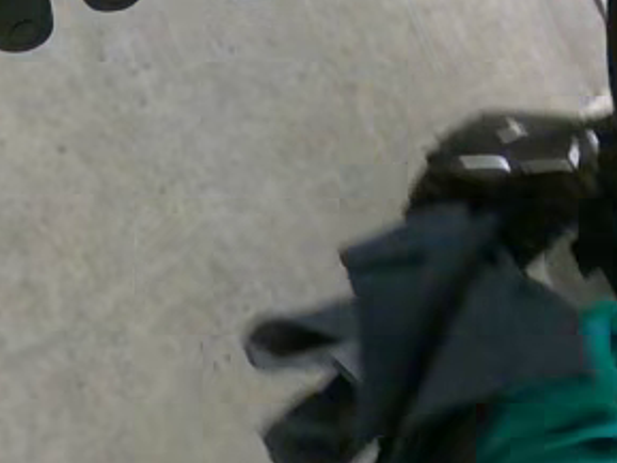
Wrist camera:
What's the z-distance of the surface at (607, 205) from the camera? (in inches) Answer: 71.0 in from the camera.
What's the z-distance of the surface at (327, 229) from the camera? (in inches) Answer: 46.1 in from the camera.
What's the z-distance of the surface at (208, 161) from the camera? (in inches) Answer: 40.8 in from the camera.
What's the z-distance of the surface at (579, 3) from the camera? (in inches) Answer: 97.5 in from the camera.
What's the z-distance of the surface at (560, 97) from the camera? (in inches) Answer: 82.1 in from the camera.
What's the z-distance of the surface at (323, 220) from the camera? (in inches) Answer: 46.3 in from the camera.
